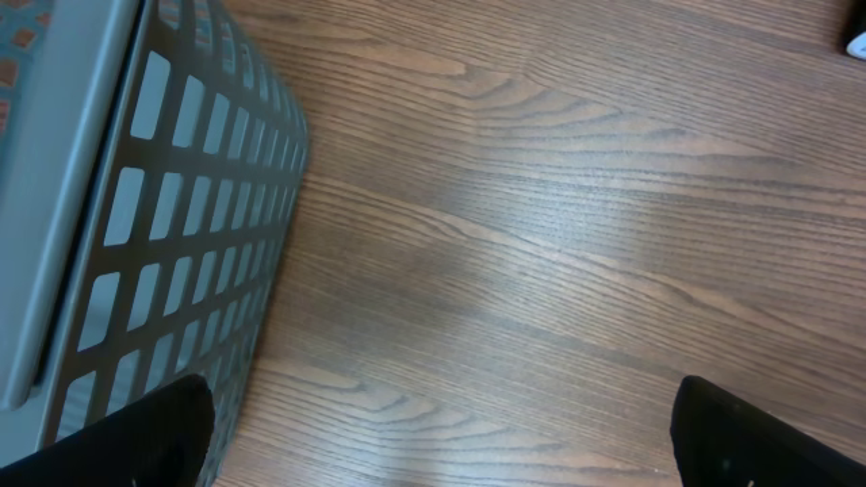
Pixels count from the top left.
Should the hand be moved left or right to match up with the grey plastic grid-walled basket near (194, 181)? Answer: Left
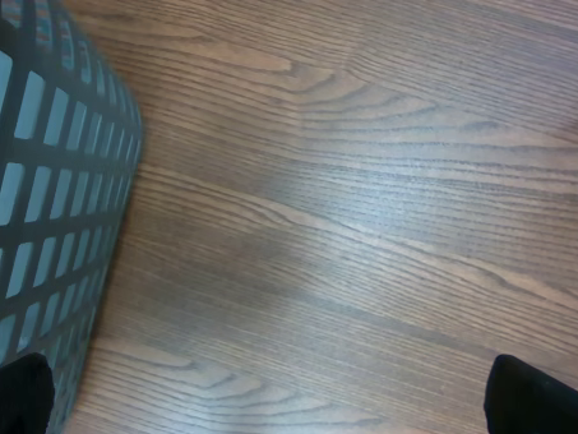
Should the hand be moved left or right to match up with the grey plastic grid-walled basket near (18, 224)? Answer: Left
